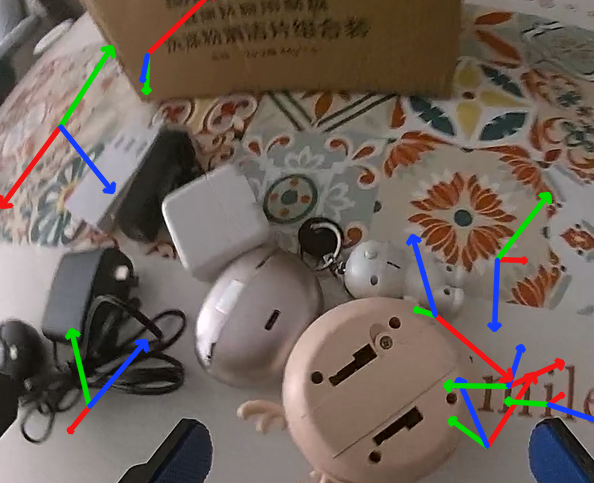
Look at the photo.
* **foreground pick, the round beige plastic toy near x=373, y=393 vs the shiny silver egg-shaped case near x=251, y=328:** the round beige plastic toy
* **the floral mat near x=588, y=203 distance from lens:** 17.5 cm
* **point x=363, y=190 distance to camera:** 20.8 cm
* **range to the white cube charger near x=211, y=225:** 17.8 cm
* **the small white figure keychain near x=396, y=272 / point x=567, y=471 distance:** 10.4 cm
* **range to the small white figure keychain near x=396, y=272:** 15.9 cm
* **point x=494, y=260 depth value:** 17.2 cm
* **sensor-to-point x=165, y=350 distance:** 18.9 cm
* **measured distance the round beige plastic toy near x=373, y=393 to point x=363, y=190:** 11.6 cm
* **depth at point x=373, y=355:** 12.8 cm
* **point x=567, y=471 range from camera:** 6.6 cm
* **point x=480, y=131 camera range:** 21.4 cm
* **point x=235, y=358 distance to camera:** 15.3 cm
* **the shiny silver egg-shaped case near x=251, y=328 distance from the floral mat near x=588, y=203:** 18.7 cm
